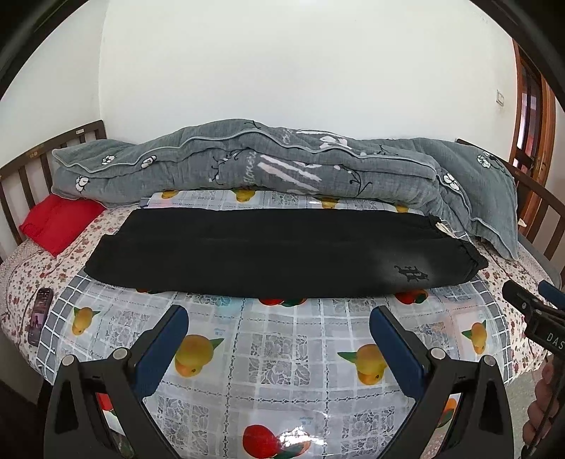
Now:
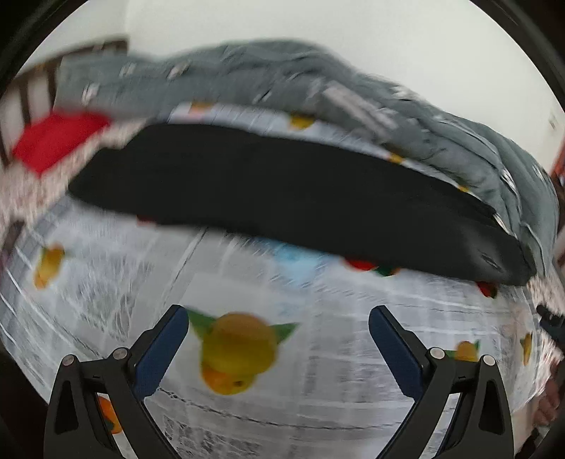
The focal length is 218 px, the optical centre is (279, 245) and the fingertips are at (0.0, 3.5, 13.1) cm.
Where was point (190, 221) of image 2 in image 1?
[167, 290]
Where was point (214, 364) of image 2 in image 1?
[181, 360]
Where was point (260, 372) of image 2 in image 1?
[204, 364]
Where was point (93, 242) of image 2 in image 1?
[110, 303]
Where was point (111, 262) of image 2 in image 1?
[124, 314]
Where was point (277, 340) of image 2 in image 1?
[213, 347]
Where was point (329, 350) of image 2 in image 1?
[243, 353]
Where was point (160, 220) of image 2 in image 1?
[150, 291]
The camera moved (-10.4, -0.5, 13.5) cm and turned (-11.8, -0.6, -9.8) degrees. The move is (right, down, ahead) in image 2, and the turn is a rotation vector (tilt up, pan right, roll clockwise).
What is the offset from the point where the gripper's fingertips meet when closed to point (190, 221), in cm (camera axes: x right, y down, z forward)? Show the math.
In image 1: (167, 290)
Lens distortion: too large to triangulate
Estimated depth ≈ 21.4 cm
Right of the camera ≈ -9.2 cm
Down from the camera ≈ -2.5 cm
From the fingertips = (right, down, depth) − fingertips = (-9.2, -2.5, 21.4) − (0.0, 3.5, 13.1) = (-9.2, -6.0, 8.3) cm
Between the fingers? no
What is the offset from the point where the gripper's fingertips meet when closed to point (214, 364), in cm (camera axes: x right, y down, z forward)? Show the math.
In image 1: (181, 360)
Lens distortion: too large to triangulate
Estimated depth ≈ 13.6 cm
Right of the camera ≈ -4.7 cm
Down from the camera ≈ 8.6 cm
From the fingertips = (right, down, depth) − fingertips = (-4.7, 8.6, 13.6) − (0.0, 3.5, 13.1) = (-4.7, 5.1, 0.5) cm
Between the fingers? no
